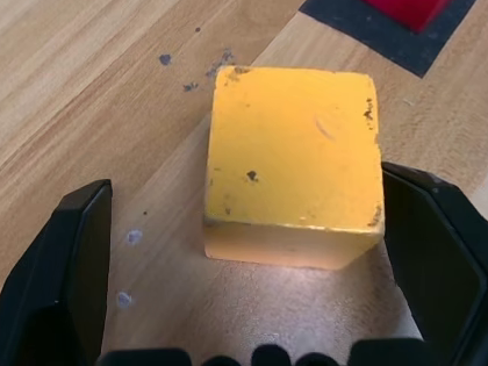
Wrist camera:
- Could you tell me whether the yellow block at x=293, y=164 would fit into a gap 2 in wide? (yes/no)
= yes
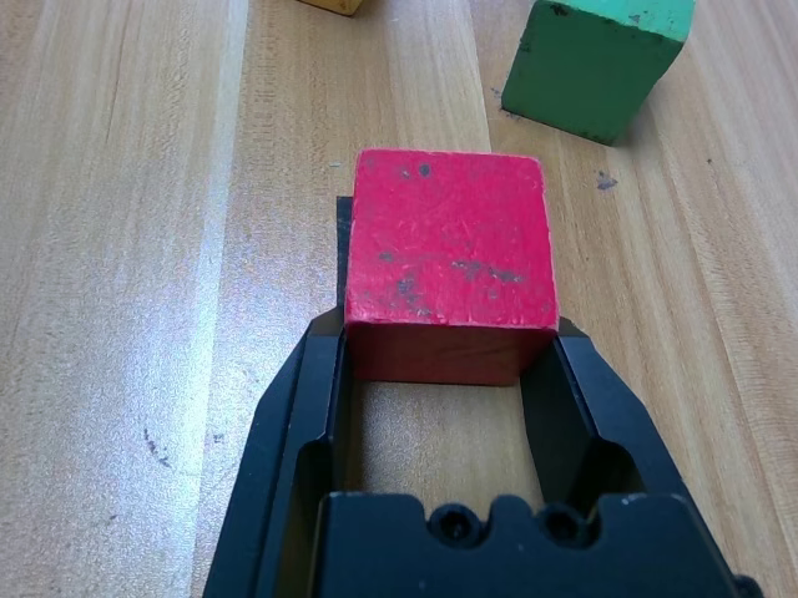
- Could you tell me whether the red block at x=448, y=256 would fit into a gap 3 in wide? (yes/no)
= yes
